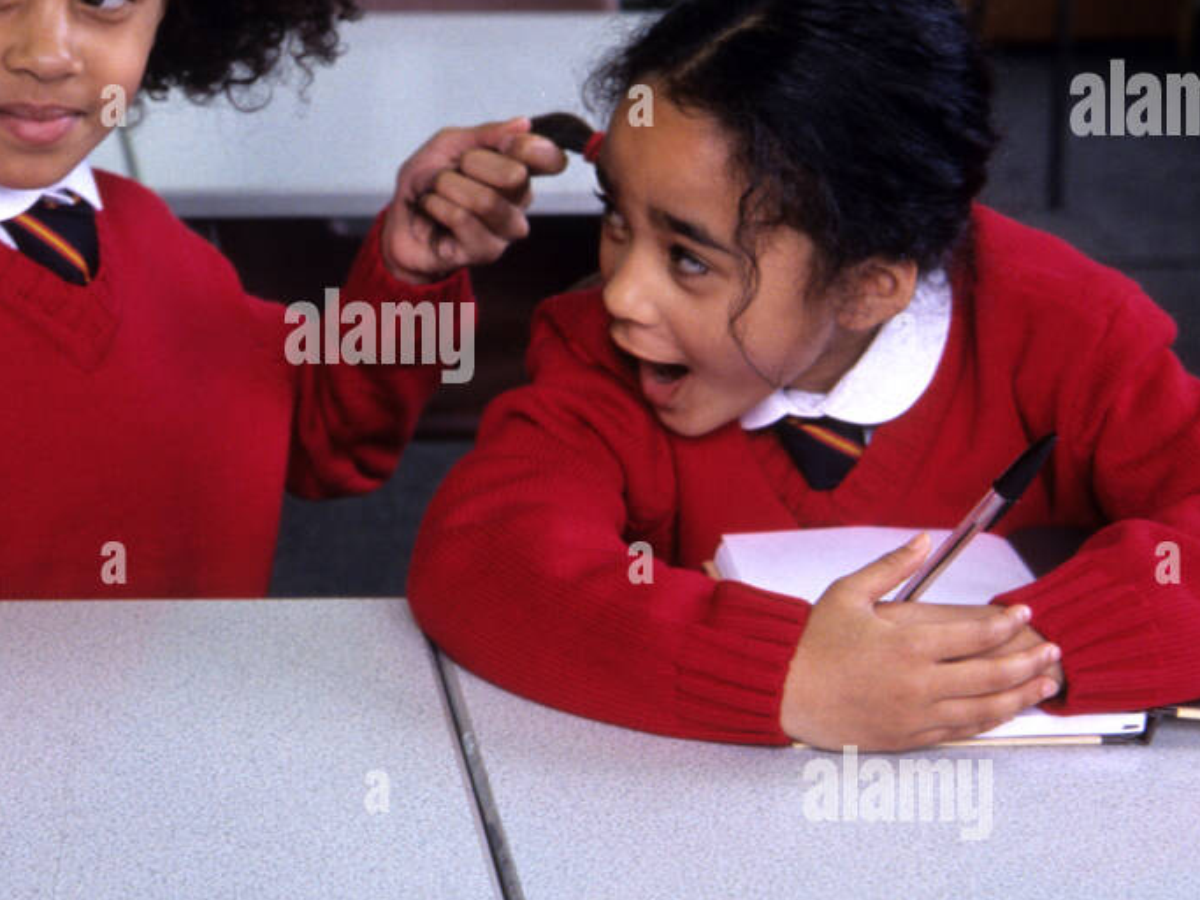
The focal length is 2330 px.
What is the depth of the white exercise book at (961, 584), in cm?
124.4
